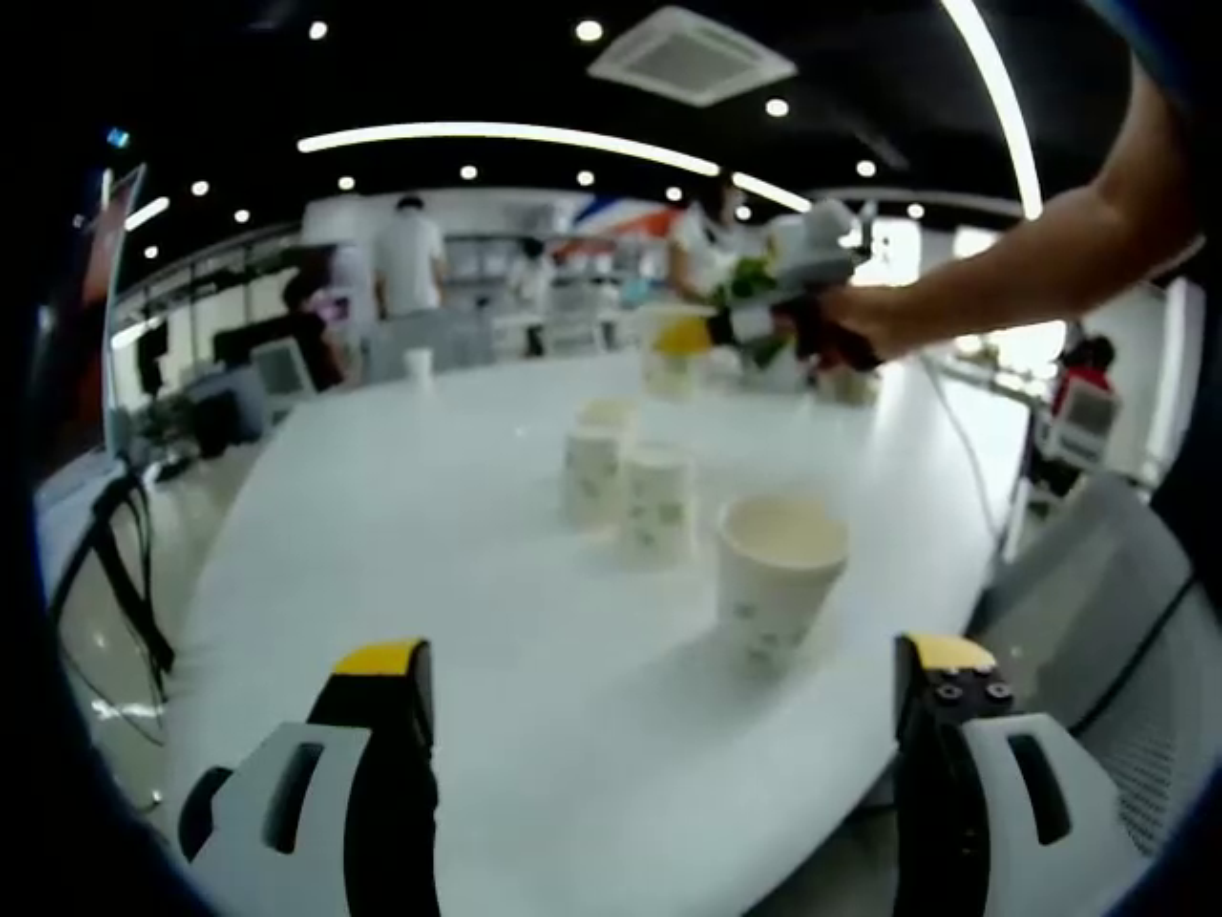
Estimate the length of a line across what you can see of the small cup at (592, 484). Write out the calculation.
True size ≈ 8.9 cm
Edges: (592, 426), (592, 526)
Size in pixels = 526 - 426 = 100 px
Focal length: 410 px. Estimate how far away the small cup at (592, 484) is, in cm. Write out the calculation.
Distance from the camera = focal length · true size / size in pixels = 410 · 8.9 / 100 = 36.5 cm
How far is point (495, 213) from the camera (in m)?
4.225
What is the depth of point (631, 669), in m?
0.224
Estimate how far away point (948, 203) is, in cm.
307.2
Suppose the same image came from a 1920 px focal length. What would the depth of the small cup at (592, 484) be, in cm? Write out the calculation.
Distance from the camera = focal length · true size / size in pixels = 1920 · 8.9 / 100 = 170.9 cm
